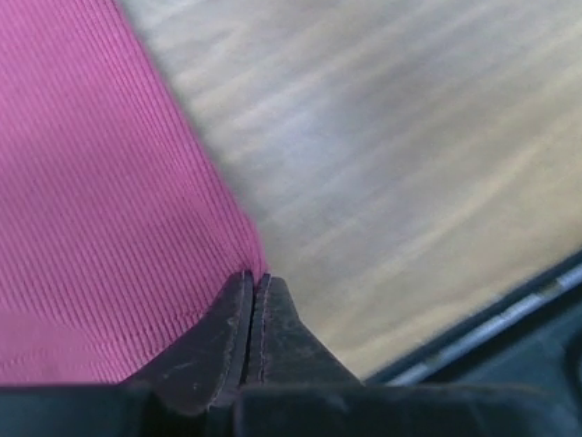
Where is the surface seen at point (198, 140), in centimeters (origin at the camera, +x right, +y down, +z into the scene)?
(-2.4, -2.1, 14.4)

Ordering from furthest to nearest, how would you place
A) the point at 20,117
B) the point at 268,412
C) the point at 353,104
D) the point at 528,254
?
the point at 528,254 > the point at 353,104 > the point at 20,117 > the point at 268,412

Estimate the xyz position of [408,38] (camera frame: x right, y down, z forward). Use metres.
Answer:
(0.032, -0.049, 0.149)

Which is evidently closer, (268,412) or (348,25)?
(268,412)

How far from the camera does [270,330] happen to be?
100mm

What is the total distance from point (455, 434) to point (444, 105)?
0.449 ft

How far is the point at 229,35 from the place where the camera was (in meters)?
0.139

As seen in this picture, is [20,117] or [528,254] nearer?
[20,117]

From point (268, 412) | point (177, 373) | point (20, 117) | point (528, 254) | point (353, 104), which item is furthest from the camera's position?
point (528, 254)

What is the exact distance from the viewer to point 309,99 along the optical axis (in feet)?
0.484

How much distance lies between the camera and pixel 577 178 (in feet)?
0.569

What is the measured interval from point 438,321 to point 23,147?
0.132 metres

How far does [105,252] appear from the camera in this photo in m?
0.143

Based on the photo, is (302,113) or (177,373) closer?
(177,373)

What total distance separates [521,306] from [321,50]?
0.108 metres

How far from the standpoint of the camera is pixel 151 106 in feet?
0.452

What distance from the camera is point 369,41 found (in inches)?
5.79

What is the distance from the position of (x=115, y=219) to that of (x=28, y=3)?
5.5cm

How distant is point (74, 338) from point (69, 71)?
0.229ft

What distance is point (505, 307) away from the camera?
18.2 cm

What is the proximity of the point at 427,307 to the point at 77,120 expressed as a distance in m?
0.117

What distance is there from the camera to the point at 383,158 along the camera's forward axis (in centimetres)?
15.7

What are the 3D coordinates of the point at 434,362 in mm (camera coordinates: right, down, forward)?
(48, 48, 182)
